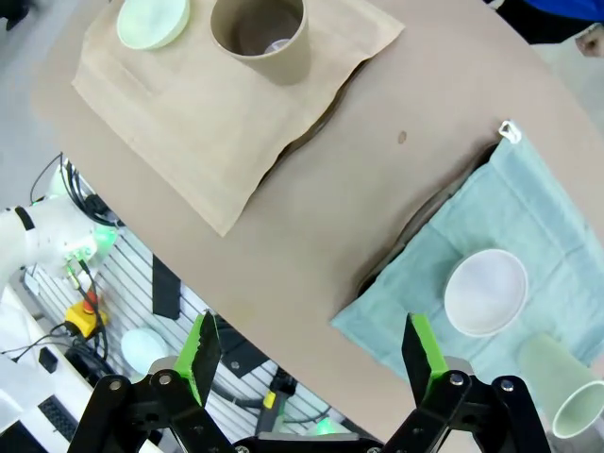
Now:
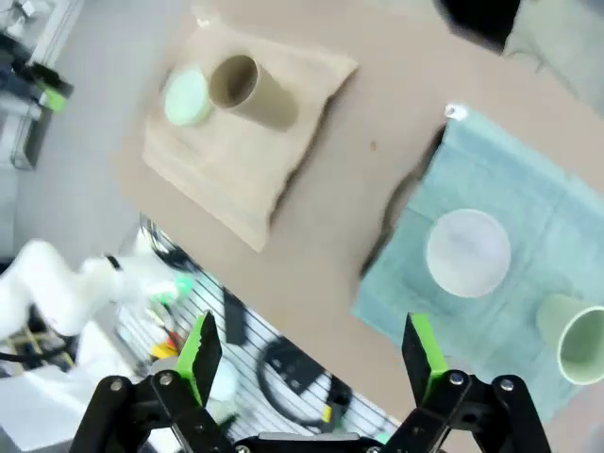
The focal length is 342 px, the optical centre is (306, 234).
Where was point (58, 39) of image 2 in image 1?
out of view
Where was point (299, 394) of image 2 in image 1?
[240, 377]
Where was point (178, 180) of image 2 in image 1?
[118, 119]
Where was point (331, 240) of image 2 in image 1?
[324, 239]
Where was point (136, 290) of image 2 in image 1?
[51, 250]
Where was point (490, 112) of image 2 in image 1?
[535, 138]
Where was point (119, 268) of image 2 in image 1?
[32, 226]
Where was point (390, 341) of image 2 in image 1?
[371, 356]
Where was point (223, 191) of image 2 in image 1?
[184, 149]
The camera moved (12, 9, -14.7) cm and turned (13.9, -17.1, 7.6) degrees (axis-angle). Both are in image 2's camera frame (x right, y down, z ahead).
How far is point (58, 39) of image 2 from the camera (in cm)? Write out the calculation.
In image 1: out of view, so can't triangulate
Depth ≈ 252.7 cm
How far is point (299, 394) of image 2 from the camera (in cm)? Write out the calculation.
In image 1: (240, 377)
Lens distortion: too large to triangulate
Depth ≈ 71.8 cm
